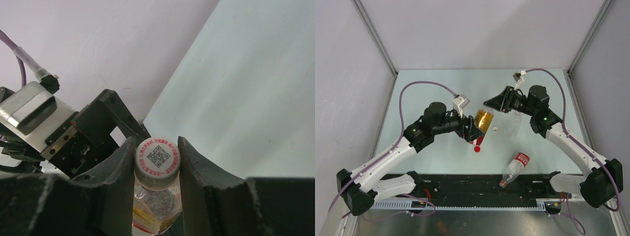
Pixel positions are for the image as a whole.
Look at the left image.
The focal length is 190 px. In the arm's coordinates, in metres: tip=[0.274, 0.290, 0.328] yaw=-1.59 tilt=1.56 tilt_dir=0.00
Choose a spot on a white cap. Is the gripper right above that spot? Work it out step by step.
White cap: at (157, 157)
Going straight down, the gripper lands at: (305, 205)
Gap right in the image ≈ 0.013 m (measured parallel to the ground, though from here the point appears left of the landing spot)
Gap up in the image ≈ -0.023 m (measured parallel to the ground, though from here the point appears above the landing spot)
Image right, in the arm's axes = (cos(yaw), sin(yaw)) = (cos(-1.59), sin(-1.59)) = (-0.019, -1.000)
Image up, in the arm's axes = (-sin(yaw), cos(yaw)) = (1.000, -0.019)
Move = gap right × image right + gap up × image up = 0.013 × (-0.019, -1.000) + (-0.023) × (1.000, -0.019) = (-0.023, -0.013) m
Target = tip + move = (0.274, 0.290) + (-0.023, -0.013) = (0.251, 0.277) m
Length of the move = √((-0.023)² + (-0.013)²) = 0.026 m
Lined up (within 0.02 m)? 0.026 ≥ 0.02, so no
